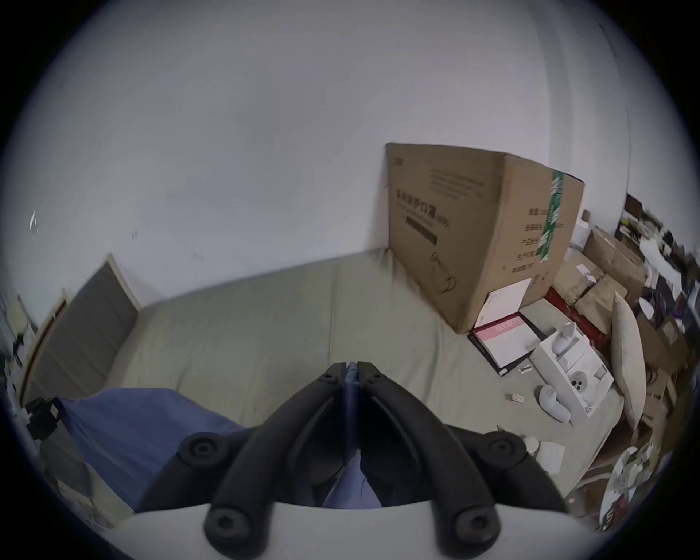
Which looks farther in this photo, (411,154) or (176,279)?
(176,279)

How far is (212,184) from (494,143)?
1.404 meters

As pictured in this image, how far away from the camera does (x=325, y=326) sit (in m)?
0.631

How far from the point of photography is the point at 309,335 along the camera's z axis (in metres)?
0.604

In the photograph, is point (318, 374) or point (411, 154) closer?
point (318, 374)

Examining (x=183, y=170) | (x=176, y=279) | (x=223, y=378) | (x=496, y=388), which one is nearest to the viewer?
(x=496, y=388)

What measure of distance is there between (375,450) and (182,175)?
39.88 inches

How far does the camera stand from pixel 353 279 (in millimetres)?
821

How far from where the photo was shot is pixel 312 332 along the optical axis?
0.614 m

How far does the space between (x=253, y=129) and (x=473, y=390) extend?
3.587ft

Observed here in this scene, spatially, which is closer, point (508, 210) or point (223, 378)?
point (508, 210)

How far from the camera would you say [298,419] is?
0.197 feet

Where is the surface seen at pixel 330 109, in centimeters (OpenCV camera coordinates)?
(-7.6, -66.0, 61.9)

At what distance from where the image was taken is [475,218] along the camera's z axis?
40.4 centimetres

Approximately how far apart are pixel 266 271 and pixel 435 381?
0.845 meters

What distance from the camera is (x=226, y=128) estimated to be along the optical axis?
1.827ft

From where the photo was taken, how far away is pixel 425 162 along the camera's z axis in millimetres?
539

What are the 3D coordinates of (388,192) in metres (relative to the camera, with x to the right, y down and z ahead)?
(0.175, -0.398, 0.875)

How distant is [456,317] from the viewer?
553mm

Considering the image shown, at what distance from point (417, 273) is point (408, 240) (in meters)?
0.139

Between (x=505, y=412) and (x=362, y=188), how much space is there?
36.66 inches

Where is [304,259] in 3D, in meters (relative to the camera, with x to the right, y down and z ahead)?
(-0.213, -0.101, 0.963)

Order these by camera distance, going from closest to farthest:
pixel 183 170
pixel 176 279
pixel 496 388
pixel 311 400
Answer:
pixel 311 400
pixel 496 388
pixel 183 170
pixel 176 279
